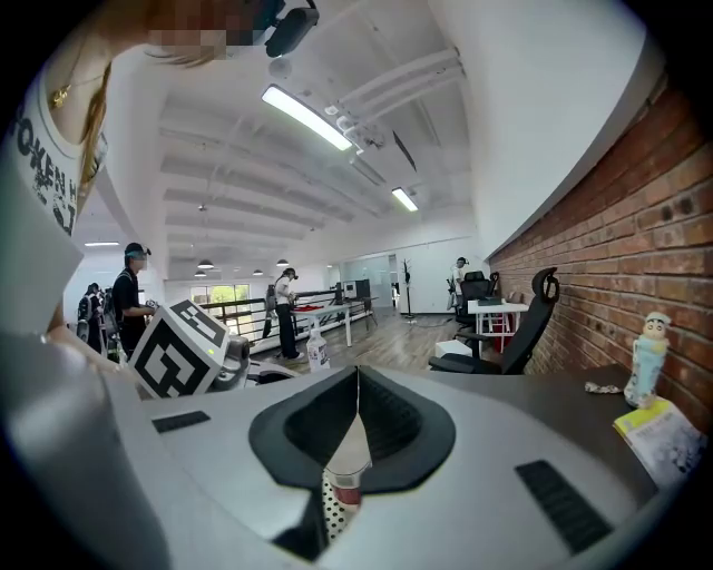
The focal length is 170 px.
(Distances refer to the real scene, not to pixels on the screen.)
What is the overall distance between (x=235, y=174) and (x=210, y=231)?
2.814m

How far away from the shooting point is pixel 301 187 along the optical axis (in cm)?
374.3

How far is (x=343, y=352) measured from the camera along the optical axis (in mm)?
2776

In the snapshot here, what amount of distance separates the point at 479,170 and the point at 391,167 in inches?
51.76

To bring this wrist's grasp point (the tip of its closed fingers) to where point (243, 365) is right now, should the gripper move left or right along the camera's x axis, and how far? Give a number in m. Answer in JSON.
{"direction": "left", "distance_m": 0.109}

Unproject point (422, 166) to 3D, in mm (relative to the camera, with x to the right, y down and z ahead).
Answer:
(1218, -2275, 2749)

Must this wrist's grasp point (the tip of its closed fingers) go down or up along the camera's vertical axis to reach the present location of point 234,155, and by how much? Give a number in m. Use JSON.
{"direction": "up", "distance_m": 2.193}

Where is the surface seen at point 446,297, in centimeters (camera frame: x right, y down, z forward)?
(245.3, 39.8, 445.2)

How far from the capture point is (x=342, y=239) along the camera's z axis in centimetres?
606.6

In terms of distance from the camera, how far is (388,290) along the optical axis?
17.554 ft

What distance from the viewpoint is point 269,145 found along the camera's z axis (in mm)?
2088

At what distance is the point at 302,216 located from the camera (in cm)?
520.5

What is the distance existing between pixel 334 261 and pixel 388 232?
2.191 meters

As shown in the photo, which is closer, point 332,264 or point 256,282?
point 256,282

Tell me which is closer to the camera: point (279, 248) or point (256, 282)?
point (256, 282)

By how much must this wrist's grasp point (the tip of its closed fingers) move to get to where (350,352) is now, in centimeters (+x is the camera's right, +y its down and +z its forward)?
(-15.3, 112.1, 263.9)

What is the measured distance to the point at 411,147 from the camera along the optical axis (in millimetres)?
2268

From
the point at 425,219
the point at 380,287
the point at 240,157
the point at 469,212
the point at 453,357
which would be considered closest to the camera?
the point at 453,357

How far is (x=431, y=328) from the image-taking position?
3479mm

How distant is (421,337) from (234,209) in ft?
18.365

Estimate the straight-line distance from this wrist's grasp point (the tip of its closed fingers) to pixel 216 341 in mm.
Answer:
110

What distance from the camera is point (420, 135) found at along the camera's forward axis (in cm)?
196.6

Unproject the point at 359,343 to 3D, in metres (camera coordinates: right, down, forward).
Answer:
(-0.009, 1.160, 3.151)

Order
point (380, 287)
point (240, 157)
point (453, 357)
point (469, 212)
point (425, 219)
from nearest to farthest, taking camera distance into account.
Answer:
point (453, 357)
point (240, 157)
point (469, 212)
point (425, 219)
point (380, 287)

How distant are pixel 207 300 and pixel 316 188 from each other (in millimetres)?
4889

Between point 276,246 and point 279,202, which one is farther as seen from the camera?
point 276,246

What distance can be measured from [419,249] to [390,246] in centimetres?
94.4
